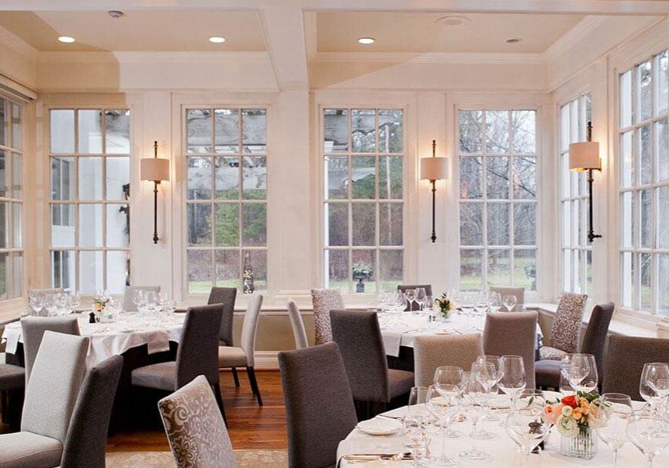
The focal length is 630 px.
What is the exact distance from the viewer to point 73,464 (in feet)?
7.83

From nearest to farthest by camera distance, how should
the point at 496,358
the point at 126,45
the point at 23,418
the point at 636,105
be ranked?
the point at 496,358 → the point at 23,418 → the point at 636,105 → the point at 126,45

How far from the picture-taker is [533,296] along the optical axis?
22.1 ft

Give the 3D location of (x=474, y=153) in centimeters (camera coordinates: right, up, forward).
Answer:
(151, 87, 675)

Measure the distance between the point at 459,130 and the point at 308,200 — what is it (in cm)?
179

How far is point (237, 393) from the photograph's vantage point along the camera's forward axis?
5.79 meters

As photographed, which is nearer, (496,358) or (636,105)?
(496,358)

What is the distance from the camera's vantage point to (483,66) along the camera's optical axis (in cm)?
664

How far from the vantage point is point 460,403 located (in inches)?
82.2

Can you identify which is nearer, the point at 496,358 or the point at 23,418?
the point at 496,358

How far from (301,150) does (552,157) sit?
8.75ft

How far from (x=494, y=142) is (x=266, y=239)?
8.77ft

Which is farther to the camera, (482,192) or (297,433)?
(482,192)

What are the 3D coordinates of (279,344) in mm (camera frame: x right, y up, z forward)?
(-575, -1146, 6631)

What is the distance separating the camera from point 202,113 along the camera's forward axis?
6850mm

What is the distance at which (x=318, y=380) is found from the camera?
263 centimetres

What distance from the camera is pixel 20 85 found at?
6.41 metres

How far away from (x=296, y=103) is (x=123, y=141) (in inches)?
75.1

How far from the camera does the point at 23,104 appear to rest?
6677 millimetres

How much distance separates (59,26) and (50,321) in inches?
122

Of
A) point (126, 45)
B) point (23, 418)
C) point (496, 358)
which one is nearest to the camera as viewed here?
point (496, 358)

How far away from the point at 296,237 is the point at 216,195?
3.32ft

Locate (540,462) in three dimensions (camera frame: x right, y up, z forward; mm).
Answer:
(614, -682, 1871)
